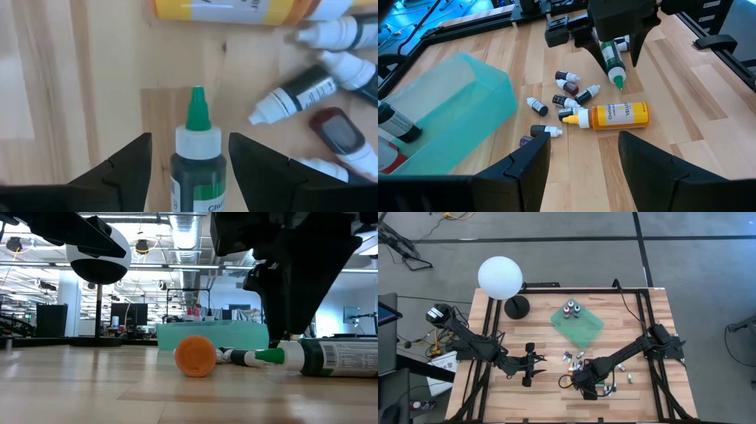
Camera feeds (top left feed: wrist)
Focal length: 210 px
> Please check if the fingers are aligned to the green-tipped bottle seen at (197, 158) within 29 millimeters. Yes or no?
Yes.
